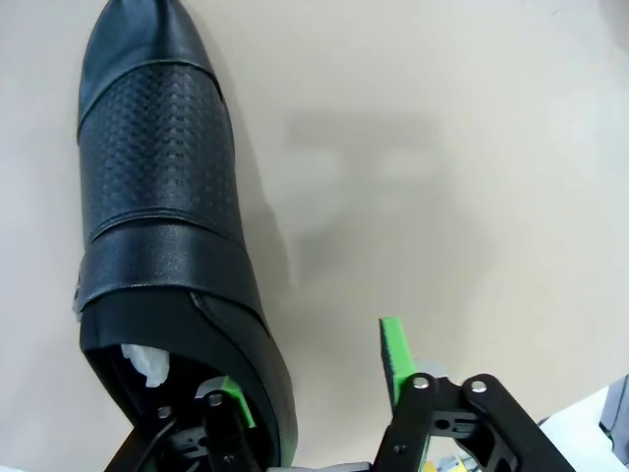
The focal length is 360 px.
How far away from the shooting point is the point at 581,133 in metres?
0.19

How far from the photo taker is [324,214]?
7.47 inches

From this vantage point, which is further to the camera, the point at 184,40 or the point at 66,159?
the point at 66,159

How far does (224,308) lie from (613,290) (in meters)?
0.29

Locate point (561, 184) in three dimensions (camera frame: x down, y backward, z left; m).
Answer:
(-0.037, -0.193, -0.159)

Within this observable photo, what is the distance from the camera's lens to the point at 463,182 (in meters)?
0.19

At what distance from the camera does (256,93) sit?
6.85 inches

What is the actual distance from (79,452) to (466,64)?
1.361ft

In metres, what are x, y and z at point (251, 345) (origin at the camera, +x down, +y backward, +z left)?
(0.036, -0.117, 0.023)

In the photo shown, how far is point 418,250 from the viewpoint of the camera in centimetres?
19.7

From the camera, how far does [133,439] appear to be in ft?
0.28

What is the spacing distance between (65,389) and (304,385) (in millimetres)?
187

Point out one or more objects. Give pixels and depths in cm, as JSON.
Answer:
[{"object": "near-centre shoe", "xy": [158, 197], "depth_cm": 12.0}]

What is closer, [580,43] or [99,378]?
[99,378]

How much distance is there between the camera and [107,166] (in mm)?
125

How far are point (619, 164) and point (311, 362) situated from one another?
26.3 cm

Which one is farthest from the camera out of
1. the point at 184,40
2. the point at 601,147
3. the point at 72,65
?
the point at 601,147

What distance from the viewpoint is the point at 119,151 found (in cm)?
12.5
